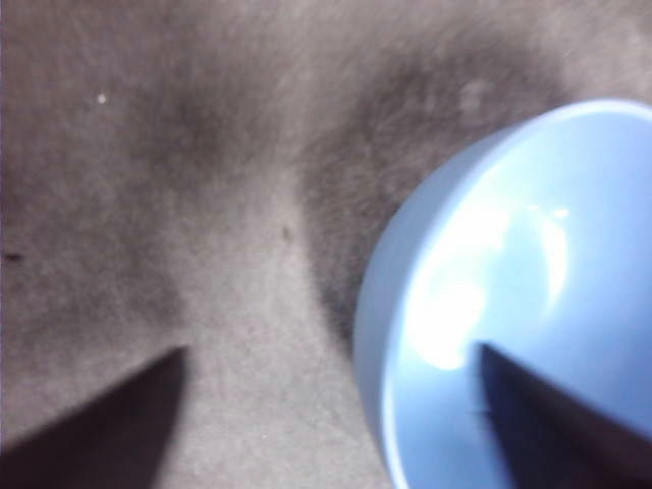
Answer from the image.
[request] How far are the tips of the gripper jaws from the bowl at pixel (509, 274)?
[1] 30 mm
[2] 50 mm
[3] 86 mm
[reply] [3]
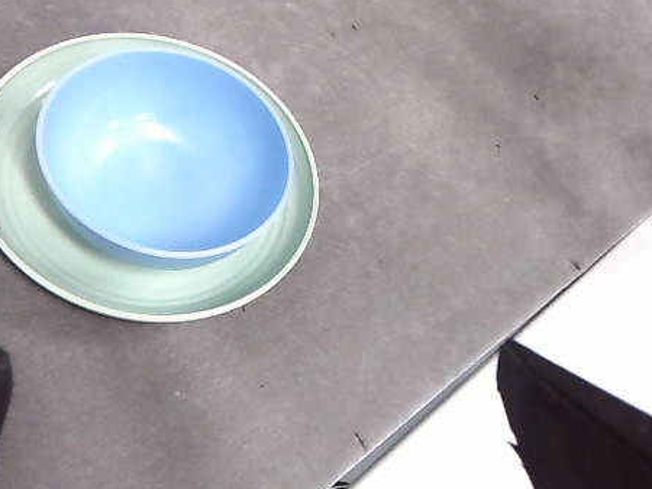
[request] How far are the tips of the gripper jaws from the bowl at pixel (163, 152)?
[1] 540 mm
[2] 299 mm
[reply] [2]
